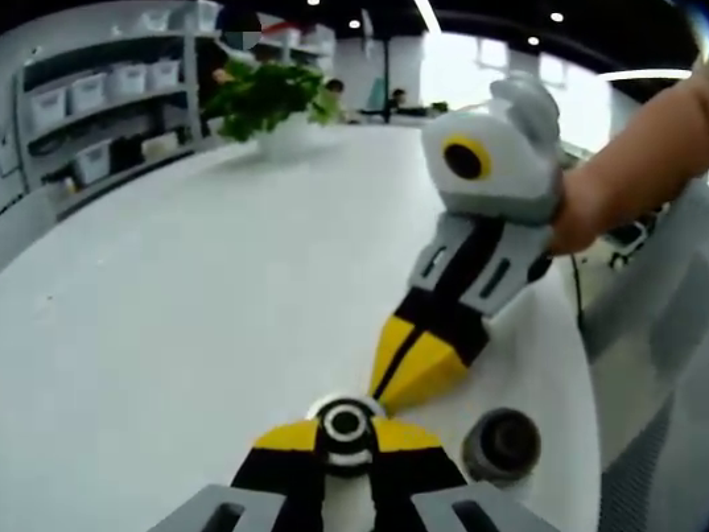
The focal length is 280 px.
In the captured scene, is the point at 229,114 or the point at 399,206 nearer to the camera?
the point at 399,206

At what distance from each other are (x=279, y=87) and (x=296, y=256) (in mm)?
516

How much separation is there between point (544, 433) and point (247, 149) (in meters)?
1.066

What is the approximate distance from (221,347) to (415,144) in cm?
94.0

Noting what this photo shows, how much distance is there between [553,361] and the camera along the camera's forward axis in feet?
0.538

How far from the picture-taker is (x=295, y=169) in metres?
0.584

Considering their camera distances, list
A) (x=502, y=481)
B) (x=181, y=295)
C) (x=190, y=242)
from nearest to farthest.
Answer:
(x=502, y=481) < (x=181, y=295) < (x=190, y=242)

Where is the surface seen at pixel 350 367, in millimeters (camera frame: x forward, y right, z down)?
(168, -2, 63)

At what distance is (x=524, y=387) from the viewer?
14.9 centimetres

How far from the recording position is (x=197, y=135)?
1801 millimetres

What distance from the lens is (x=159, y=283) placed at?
23.9cm

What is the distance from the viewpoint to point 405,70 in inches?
154.36

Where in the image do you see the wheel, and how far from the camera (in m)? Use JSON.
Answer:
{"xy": [343, 427], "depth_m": 0.112}

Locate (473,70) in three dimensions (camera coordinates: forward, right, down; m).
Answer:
(3.597, 2.039, -3.350)

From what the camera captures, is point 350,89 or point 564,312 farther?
point 350,89

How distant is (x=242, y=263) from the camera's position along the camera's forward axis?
0.878 feet

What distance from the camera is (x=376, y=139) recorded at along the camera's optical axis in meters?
0.991

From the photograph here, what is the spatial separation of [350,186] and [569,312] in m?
0.378
